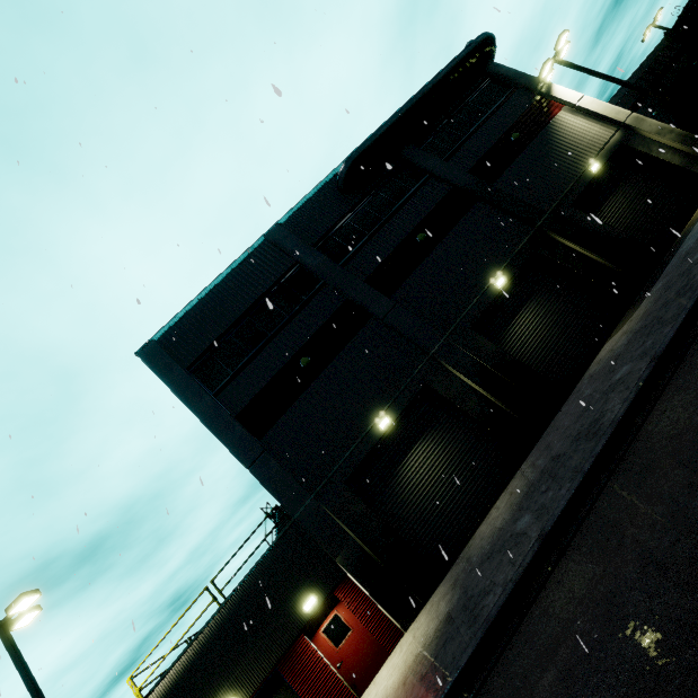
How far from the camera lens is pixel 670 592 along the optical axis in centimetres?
417

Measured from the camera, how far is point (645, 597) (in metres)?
4.44

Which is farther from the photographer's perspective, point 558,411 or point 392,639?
point 558,411

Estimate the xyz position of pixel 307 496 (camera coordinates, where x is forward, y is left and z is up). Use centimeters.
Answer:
(1295, 152, -531)

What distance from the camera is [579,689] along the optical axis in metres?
4.37

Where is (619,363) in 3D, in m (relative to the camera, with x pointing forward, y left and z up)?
(10.70, -7.99, -0.43)

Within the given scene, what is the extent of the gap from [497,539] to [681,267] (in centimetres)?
1060

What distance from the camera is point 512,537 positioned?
8.78 meters

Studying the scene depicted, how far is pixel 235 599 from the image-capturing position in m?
12.1

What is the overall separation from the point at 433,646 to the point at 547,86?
84.2 feet

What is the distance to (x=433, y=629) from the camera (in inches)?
363

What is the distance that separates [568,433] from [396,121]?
1653cm

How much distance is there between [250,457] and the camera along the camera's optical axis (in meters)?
13.7

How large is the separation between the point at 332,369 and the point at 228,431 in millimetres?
4764

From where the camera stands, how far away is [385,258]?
16774 mm

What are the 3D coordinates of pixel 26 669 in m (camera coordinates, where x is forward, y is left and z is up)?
(11.16, 10.06, -9.97)

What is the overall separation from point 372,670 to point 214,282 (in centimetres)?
1602

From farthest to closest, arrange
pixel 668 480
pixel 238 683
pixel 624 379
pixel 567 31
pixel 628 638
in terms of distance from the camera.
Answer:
pixel 567 31 > pixel 238 683 > pixel 624 379 > pixel 668 480 > pixel 628 638

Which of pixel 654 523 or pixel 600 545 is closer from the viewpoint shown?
pixel 654 523

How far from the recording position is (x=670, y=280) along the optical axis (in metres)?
12.0

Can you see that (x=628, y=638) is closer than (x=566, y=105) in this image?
Yes

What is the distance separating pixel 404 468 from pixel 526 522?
5.32 m

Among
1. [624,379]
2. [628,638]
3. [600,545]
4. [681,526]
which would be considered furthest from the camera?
[624,379]
